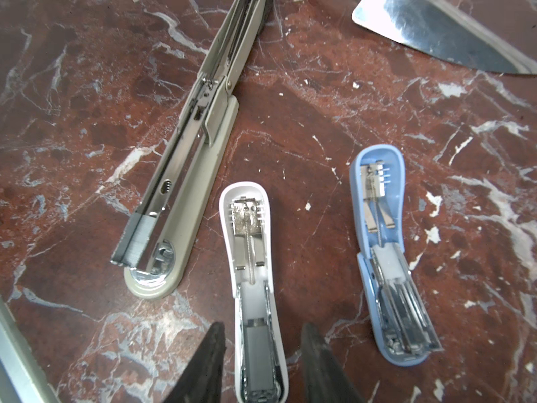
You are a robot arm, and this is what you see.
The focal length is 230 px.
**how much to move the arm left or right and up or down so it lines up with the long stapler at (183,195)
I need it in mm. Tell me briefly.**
Roughly 48 millimeters left and 25 millimeters up.

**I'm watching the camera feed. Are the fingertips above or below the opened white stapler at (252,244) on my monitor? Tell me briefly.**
In the image, the fingertips are below the opened white stapler at (252,244).

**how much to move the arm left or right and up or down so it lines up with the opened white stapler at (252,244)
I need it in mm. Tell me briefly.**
Roughly 3 millimeters left and 7 millimeters up.

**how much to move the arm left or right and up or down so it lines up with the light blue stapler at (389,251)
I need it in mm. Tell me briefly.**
Roughly 77 millimeters right and 5 millimeters up.

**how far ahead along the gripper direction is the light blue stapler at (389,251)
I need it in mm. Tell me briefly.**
Approx. 44 millimeters.

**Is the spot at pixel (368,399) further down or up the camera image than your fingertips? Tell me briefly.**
The spot at pixel (368,399) is further down in the camera image.

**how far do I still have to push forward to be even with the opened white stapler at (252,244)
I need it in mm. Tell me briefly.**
47 millimeters in the pointing direction.

